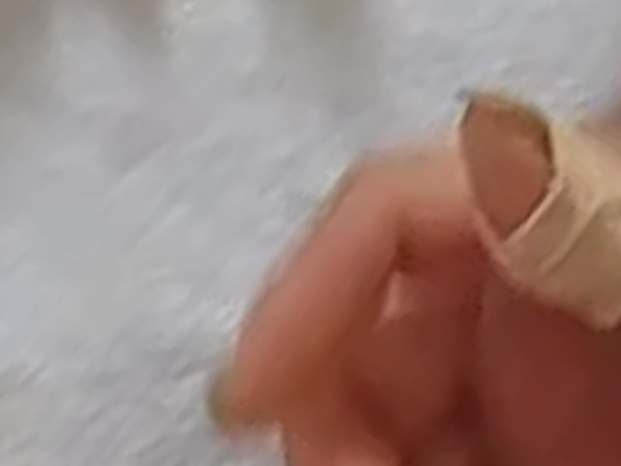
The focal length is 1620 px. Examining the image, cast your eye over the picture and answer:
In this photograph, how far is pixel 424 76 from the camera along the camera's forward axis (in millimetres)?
317

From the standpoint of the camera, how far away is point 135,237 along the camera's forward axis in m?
0.296

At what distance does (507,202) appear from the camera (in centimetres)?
20.3

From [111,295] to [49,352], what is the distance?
1.6 centimetres

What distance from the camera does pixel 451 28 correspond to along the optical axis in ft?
1.053

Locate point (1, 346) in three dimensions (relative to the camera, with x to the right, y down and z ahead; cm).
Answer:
(-5.5, 2.0, 28.3)

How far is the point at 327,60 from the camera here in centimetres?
31.7

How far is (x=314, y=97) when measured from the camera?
31.3cm

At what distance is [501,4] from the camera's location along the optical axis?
1.061ft

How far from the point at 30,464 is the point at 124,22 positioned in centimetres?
9.2

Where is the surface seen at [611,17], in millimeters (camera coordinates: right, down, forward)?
(59, -43, 326)

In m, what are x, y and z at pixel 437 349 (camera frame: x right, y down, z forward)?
(0.019, 0.018, 0.250)

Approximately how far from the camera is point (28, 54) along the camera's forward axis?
0.311 meters

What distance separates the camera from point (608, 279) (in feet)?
0.674
